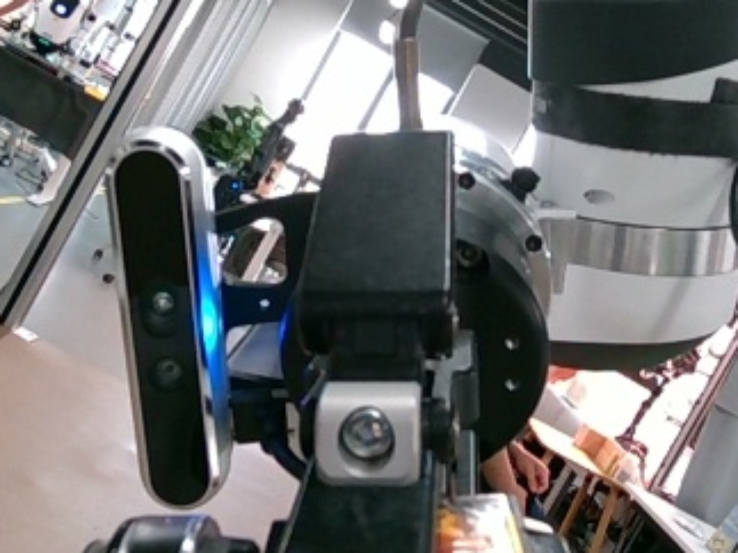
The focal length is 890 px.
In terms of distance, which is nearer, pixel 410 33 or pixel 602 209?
pixel 410 33

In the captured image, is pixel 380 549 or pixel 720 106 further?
pixel 720 106

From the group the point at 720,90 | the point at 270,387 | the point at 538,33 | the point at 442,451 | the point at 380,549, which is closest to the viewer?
the point at 380,549

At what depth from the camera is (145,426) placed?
0.671ft

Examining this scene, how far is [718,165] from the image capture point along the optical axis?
34.0cm

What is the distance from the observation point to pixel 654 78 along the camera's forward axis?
33.3 centimetres

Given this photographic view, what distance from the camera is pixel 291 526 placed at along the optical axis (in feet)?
0.393

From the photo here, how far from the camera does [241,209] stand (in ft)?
0.718

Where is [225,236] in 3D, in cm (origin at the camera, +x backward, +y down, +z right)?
(-23.9, -1.1, -3.9)

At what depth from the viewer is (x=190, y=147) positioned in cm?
19.1

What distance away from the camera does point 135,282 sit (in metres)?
0.193

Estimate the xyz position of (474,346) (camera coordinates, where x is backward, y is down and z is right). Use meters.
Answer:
(-0.227, 0.018, 0.027)

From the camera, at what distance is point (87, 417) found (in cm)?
116.7

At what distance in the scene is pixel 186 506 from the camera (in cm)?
21.2

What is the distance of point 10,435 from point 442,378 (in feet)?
3.184

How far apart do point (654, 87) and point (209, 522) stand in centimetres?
26.1

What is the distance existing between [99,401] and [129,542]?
3.826 ft

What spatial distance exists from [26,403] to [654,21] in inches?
38.39

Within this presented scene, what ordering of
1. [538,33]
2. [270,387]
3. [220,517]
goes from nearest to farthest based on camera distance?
[270,387], [538,33], [220,517]

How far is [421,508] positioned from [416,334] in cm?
3.0

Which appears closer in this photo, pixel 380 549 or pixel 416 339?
pixel 380 549

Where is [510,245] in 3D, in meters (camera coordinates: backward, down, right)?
(-0.257, -0.009, 0.041)

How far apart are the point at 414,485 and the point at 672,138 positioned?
252 millimetres
